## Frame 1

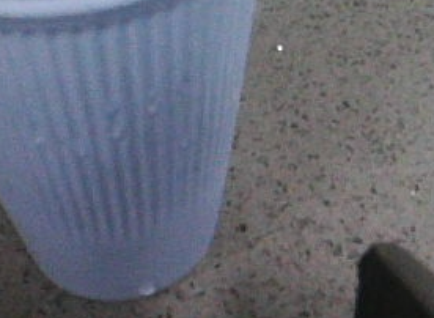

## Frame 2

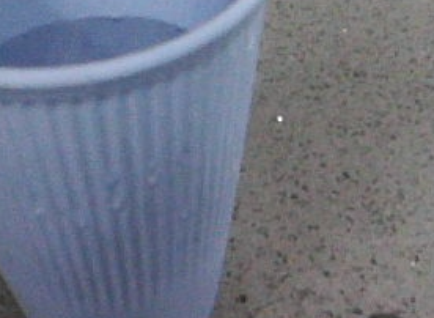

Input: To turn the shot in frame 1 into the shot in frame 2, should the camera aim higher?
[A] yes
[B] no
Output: A
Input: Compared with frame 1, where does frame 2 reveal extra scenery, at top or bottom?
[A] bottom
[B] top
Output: B
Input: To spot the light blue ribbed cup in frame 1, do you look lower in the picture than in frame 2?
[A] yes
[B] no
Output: B
